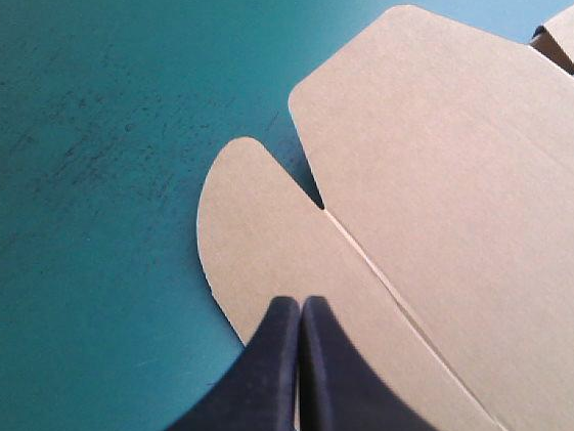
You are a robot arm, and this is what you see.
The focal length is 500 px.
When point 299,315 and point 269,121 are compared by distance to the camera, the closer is point 299,315.
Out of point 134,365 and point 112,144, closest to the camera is point 134,365.
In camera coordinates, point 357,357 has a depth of 3.6 in.
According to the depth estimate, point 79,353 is 13.9 in from the camera.
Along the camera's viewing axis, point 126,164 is 16.9 in out.
